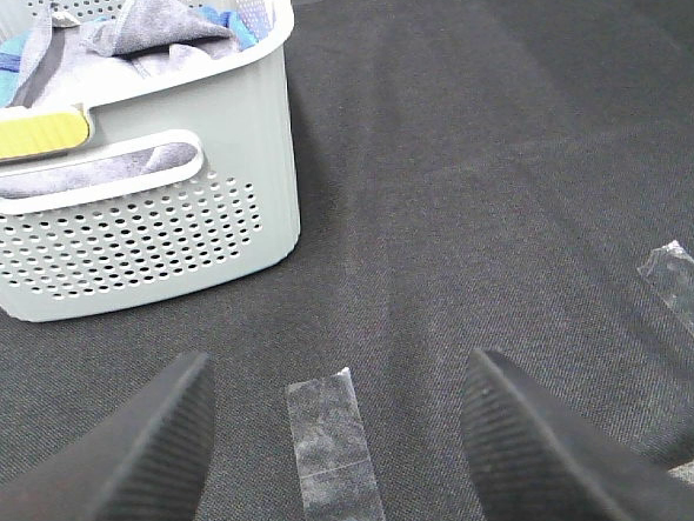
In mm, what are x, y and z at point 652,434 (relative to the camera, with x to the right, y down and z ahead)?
(184, 105, 361)

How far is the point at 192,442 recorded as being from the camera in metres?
0.105

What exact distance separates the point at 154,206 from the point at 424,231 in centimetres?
21.6

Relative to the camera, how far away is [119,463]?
7.7 centimetres

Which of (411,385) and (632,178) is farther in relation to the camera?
(632,178)

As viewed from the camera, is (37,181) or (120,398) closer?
(37,181)

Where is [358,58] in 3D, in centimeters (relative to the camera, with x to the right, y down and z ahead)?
(1.2, -22.2, 63.0)

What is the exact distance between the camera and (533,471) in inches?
3.48

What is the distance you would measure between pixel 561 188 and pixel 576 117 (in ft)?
0.336

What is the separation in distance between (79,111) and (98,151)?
0.029 meters

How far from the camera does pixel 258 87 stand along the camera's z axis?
1.040 feet

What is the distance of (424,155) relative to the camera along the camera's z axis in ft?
1.732

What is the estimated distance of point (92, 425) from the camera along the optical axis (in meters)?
0.377

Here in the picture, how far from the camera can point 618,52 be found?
2.033 feet

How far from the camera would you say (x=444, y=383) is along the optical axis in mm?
386

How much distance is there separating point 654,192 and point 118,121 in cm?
42.0

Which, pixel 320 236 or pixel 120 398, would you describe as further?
pixel 320 236

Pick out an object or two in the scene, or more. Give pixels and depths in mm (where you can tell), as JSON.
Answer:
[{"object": "clear tape strip", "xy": [329, 435]}, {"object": "blue cloth", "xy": [231, 18], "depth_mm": 565}, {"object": "towel", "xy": [152, 31], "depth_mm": 481}, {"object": "black mat", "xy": [492, 160], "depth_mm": 520}, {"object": "grey perforated basket", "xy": [152, 238], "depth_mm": 372}]
